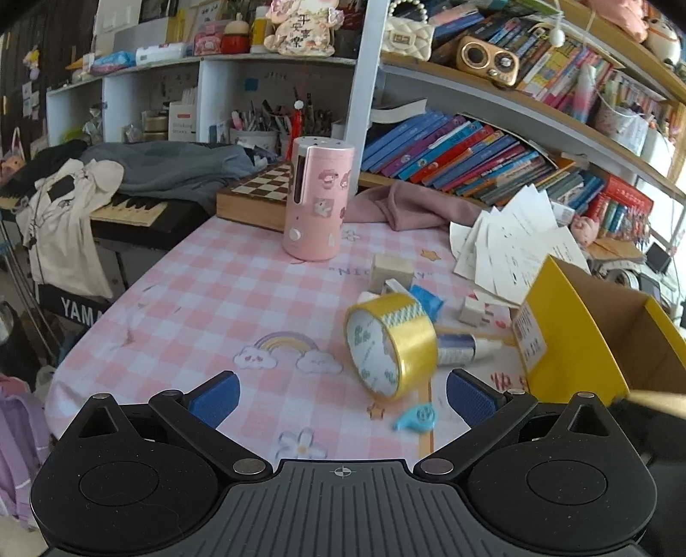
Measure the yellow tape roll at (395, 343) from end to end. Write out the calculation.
Actual span ≈ 8.5 cm
Opposite edges: (373, 297), (412, 390)
Span in the image = sqrt((412 - 373)^2 + (390 - 297)^2) = 101 px
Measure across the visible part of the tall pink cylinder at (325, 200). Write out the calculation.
Actual span ≈ 8.1 cm
Opposite edges: (287, 195), (347, 204)
Span in the image = sqrt((347 - 287)^2 + (204 - 195)^2) = 61 px
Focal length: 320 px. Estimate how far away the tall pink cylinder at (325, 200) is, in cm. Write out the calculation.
Depth = focal length * actual span / span in the image = 320 * 8.1 / 61 = 42.5 cm
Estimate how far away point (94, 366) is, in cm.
24.6
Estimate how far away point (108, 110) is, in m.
0.678
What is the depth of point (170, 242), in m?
0.459
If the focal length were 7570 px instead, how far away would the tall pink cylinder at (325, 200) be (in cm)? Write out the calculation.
Depth = focal length * actual span / span in the image = 7570 * 8.1 / 61 = 1005.2 cm
